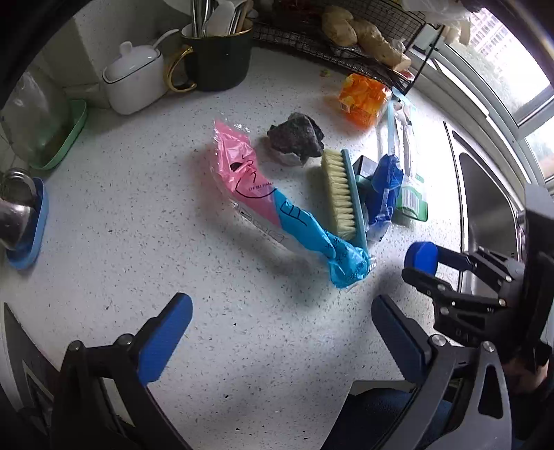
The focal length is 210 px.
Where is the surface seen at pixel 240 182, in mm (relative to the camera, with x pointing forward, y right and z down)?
(162, -30, -39)

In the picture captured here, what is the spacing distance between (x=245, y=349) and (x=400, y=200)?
225 millimetres

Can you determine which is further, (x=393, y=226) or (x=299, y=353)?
(x=393, y=226)

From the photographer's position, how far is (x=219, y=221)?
19.3cm

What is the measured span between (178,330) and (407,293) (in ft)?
0.77

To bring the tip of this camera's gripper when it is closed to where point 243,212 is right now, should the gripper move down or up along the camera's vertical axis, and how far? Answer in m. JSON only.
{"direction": "up", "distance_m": 0.051}

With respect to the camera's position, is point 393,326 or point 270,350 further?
point 270,350

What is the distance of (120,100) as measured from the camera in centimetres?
16.4

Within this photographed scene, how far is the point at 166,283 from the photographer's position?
6.72 inches

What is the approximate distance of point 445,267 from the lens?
0.22 meters

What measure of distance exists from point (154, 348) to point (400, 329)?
105 mm

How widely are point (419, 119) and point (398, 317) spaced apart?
401 millimetres

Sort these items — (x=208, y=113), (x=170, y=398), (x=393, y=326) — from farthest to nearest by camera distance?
(x=208, y=113), (x=170, y=398), (x=393, y=326)

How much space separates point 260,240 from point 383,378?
0.21 m

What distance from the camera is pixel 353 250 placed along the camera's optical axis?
159 millimetres

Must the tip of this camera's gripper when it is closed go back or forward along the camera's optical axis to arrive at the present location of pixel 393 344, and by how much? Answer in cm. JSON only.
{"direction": "back", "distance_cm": 5.2}

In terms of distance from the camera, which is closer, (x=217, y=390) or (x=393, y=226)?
(x=217, y=390)

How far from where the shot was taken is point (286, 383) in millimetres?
166

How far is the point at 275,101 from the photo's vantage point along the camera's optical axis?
241mm

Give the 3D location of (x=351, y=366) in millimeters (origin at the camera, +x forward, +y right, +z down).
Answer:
(178, 75, 139)

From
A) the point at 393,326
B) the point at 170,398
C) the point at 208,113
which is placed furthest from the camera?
the point at 208,113

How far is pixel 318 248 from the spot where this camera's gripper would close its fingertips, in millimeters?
47

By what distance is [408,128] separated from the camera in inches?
9.92

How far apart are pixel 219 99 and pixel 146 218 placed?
17.5 cm

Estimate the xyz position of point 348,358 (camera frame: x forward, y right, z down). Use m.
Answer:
(0.180, 0.070, 0.129)

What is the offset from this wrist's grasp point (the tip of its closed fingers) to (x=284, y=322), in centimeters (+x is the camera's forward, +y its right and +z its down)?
(5.0, 0.5, 4.7)

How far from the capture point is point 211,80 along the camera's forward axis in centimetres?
20.7
